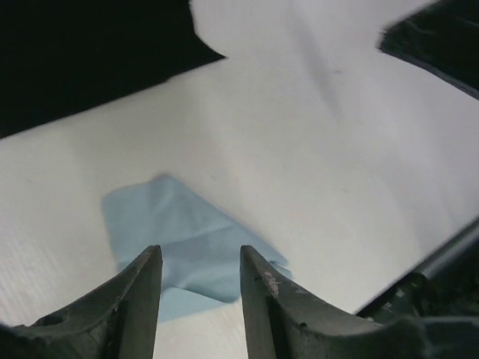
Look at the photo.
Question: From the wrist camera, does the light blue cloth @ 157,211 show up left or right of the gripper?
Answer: left

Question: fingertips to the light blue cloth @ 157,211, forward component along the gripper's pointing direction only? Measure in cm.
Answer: 8.0 cm

